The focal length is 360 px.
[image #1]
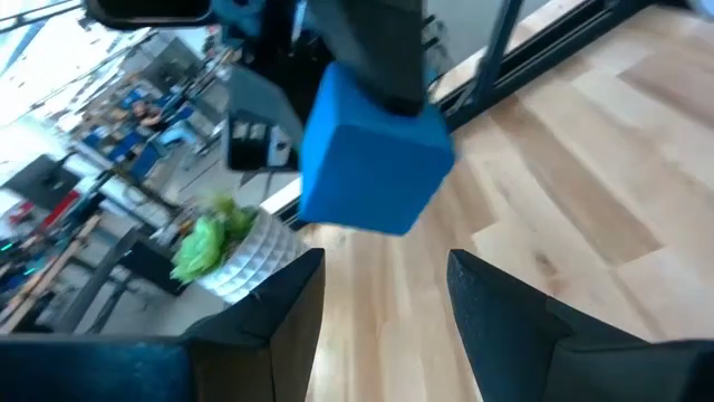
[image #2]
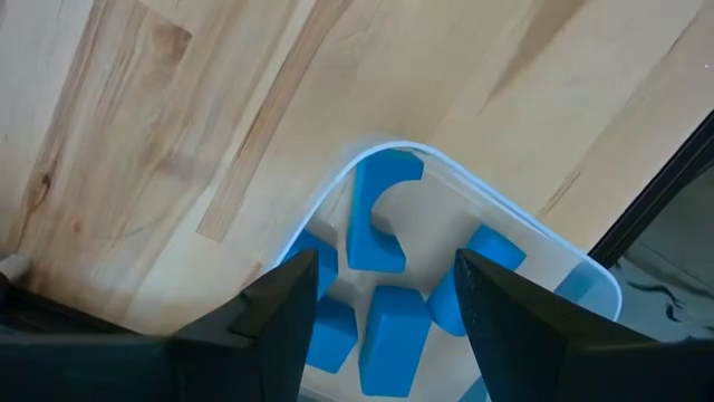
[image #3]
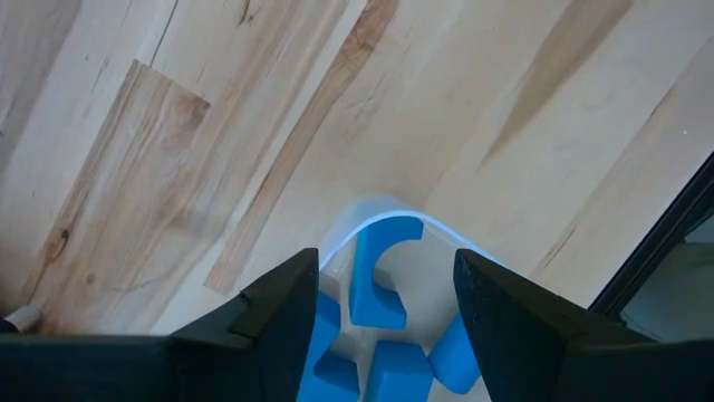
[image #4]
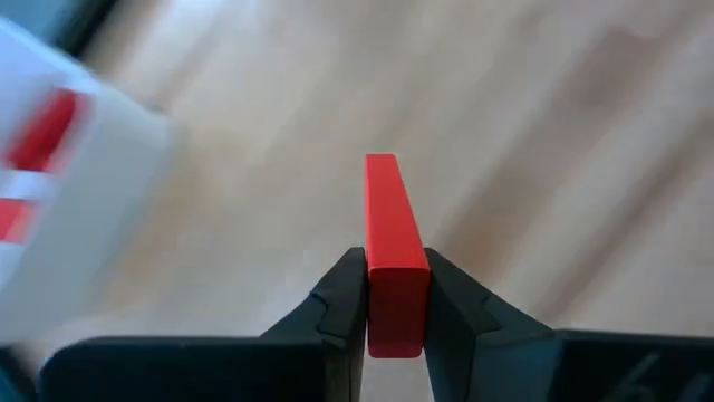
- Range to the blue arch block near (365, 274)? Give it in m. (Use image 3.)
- About 0.190 m.
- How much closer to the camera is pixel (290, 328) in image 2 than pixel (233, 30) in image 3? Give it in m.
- 0.115 m.
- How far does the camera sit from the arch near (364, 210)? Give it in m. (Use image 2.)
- About 0.182 m.
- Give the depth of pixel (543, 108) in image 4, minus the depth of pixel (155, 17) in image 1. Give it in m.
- 0.088 m.
